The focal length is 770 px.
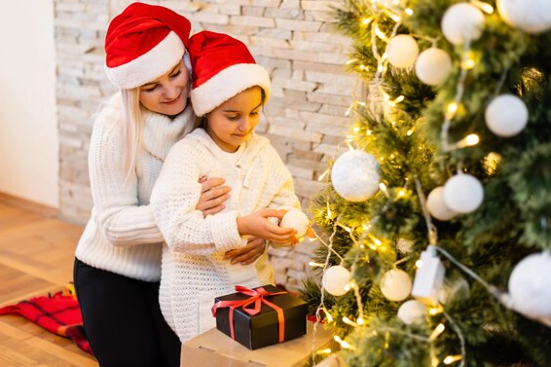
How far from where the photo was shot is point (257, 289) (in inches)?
67.5

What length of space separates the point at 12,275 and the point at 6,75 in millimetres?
1168

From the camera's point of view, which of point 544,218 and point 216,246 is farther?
point 216,246

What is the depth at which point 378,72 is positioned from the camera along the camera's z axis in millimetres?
1333

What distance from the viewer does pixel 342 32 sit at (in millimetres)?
1400

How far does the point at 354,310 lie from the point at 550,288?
511 mm

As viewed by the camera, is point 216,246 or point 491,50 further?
point 216,246

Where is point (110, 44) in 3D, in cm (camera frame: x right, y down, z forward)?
(-39, -33, 183)

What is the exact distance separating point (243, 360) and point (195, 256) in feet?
1.16

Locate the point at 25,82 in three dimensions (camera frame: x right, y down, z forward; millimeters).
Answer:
(-1113, -451, 3414)

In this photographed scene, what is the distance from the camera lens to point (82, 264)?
82.3 inches

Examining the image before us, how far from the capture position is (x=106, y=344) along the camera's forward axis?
6.41 ft

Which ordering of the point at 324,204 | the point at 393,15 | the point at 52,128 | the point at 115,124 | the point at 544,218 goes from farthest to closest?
the point at 52,128
the point at 115,124
the point at 324,204
the point at 393,15
the point at 544,218

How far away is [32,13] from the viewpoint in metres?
3.29

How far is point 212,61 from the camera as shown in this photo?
5.79 feet

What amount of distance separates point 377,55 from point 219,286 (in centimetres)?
75

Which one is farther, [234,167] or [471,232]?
[234,167]

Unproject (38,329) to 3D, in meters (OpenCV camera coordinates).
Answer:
(-0.72, 0.44, 2.31)

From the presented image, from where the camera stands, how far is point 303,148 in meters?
2.57

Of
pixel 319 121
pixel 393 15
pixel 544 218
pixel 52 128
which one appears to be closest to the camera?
pixel 544 218

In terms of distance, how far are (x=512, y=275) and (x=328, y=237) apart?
2.14 ft

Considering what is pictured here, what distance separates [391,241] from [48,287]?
1.60 meters

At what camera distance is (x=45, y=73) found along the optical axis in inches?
131
